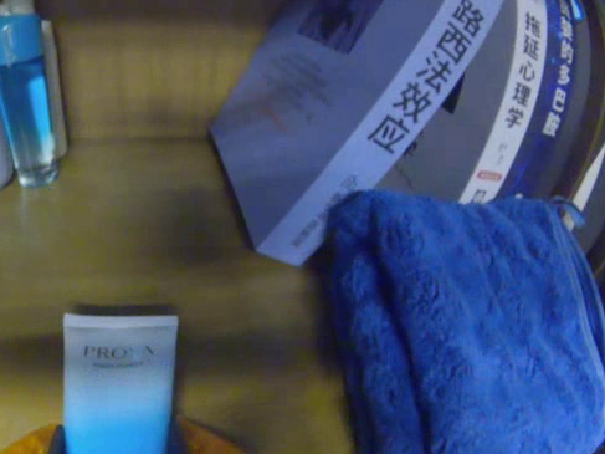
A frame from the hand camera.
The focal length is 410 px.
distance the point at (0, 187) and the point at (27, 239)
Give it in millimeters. Around 67 millimeters.
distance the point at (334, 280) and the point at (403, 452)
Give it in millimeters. Around 103 millimeters.
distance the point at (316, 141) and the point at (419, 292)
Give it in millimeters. Around 106 millimeters.
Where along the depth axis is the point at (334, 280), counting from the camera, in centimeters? Around 20.6 centimeters.
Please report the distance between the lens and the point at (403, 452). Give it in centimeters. Around 12.7 centimeters.
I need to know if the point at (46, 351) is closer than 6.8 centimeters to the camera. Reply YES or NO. NO.
